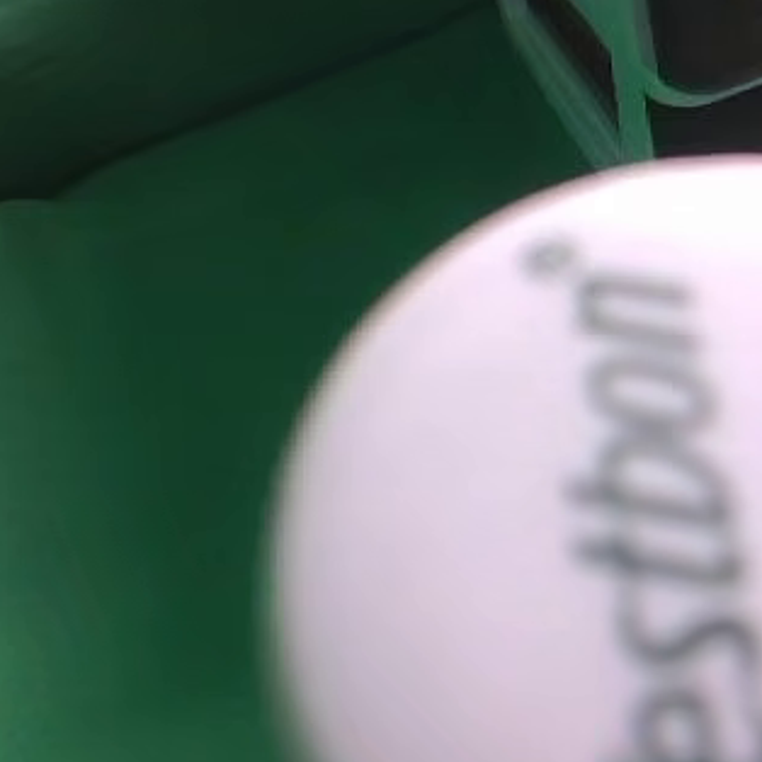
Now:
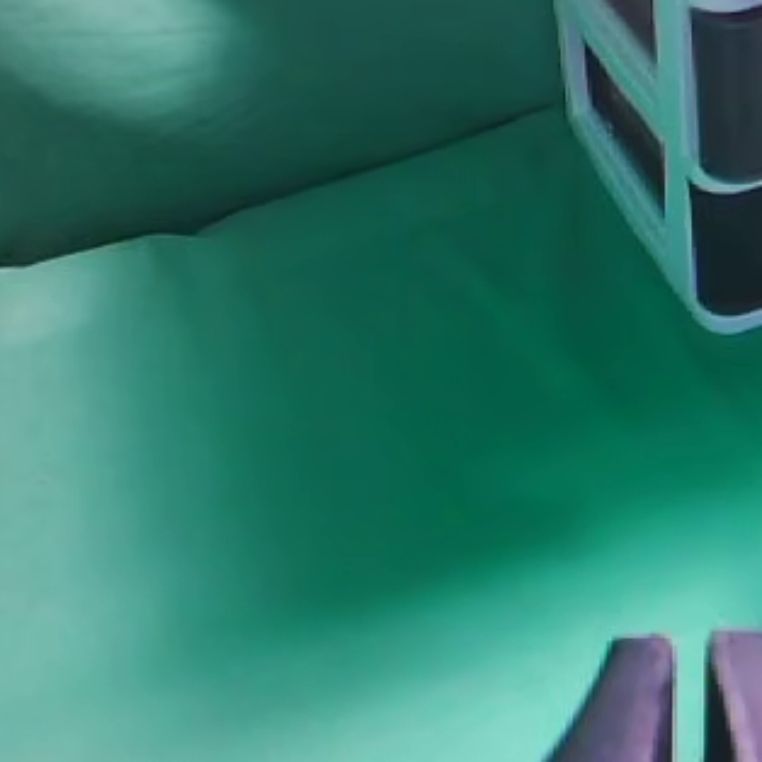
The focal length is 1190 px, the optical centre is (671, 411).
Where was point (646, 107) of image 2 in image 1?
[588, 7]
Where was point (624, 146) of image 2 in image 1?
[568, 52]
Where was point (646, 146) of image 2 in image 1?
[593, 52]
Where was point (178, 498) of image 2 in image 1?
[37, 535]
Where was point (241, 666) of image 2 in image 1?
[116, 754]
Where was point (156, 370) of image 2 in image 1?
[10, 369]
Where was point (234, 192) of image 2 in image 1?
[99, 140]
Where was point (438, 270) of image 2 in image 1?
[349, 221]
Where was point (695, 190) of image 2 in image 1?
[652, 104]
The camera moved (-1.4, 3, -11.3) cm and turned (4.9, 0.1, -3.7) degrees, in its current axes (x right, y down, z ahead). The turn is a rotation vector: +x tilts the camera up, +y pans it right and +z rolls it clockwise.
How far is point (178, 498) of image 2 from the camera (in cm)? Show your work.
Match in image 1: (37, 535)
Lens distortion: small
Without the rotation = (37, 535) rotated by (-4.9, -0.1, 3.7) degrees = (17, 597)
Parallax in x = 17 - 178 = -161 px
Pixels from centre = 17 - 671 = -654 px
Depth = (focal length * move right - pixels from centre * move ahead) / parallax = (1190 * (-1.4) - (-654) * (-11.3)) / (-161) = (-1666 - 7390.2) / (-161) = -9056.2 / (-161) = 56.2 cm
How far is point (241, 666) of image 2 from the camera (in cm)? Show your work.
Match in image 1: (116, 754)
Lens distortion: small
Without the rotation = (116, 754) rotated by (-4.9, -0.1, 3.7) degrees = (73, 829)
Parallax in x = 73 - 241 = -168 px
Pixels from centre = 73 - 671 = -598 px
Depth = (focal length * move right - pixels from centre * move ahead) / parallax = (1190 * (-1.4) - (-598) * (-11.3)) / (-168) = (-1666 - 6757.4) / (-168) = -8423.4 / (-168) = 50.1 cm
